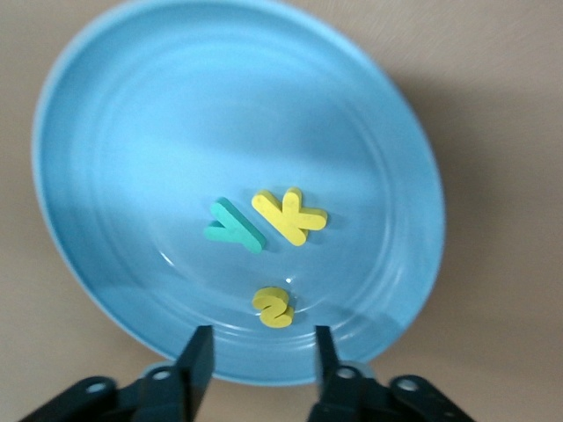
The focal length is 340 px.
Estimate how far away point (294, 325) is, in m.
0.195
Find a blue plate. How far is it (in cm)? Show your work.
Position in the image: (106, 114)
Edge pixels: (37, 192), (442, 192)
Span in the image = 442 - 37 = 405 px
Physical span: about 19.0 cm
Distance = focal length * physical span / span in the image = 340 * 19.0 / 405 = 16.0 cm
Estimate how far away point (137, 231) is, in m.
0.193
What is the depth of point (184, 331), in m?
0.207
